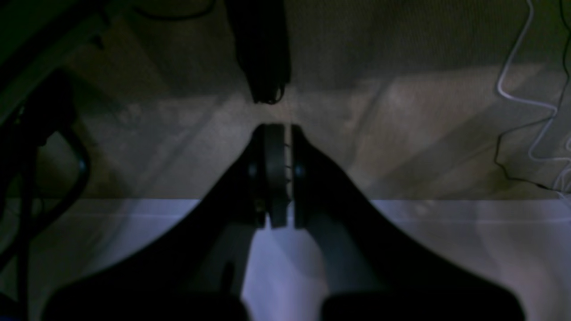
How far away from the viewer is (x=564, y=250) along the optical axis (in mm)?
870

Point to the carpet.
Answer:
[402, 134]
